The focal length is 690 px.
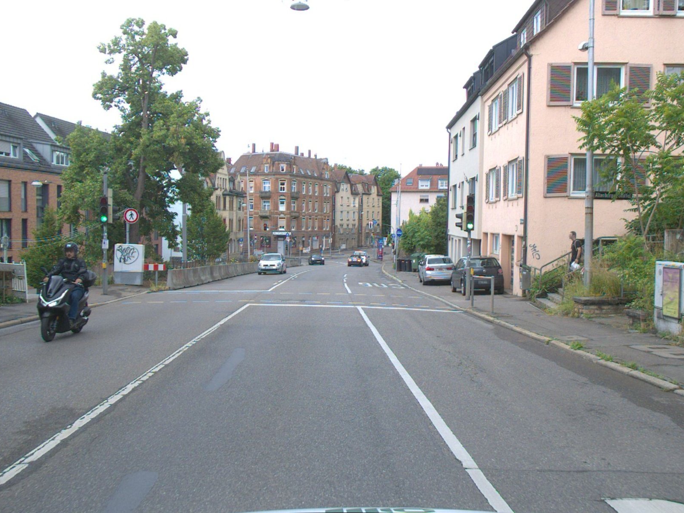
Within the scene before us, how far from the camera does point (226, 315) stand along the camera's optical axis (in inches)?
675

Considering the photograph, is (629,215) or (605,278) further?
(629,215)

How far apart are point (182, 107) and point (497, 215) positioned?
55.9ft

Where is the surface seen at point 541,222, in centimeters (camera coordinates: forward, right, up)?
(2370, 684, 110)

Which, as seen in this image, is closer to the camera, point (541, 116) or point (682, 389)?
point (682, 389)

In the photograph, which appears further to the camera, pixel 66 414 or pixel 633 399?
pixel 633 399

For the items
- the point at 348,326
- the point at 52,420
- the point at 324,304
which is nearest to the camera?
the point at 52,420

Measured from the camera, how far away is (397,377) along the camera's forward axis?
8.86m

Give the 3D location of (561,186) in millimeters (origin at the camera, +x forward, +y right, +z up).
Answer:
(23548, 7511, 2285)

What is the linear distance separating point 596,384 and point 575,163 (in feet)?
52.8

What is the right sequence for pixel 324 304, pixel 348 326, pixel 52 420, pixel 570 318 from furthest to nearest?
pixel 324 304 > pixel 570 318 > pixel 348 326 > pixel 52 420

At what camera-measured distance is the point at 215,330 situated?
45.7 ft

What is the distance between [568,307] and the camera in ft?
60.7

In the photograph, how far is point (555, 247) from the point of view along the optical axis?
23.7 meters

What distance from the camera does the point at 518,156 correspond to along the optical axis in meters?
25.5

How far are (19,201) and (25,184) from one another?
184 centimetres

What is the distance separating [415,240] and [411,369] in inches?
1549

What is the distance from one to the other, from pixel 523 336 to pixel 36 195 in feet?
165

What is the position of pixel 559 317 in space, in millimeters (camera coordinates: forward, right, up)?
(18343, 5781, -1549)

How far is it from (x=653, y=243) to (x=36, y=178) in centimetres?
4950

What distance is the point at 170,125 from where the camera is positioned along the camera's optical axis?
36.8m

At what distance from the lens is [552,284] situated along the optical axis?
22.5m

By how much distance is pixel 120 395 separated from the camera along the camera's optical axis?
7.61 meters
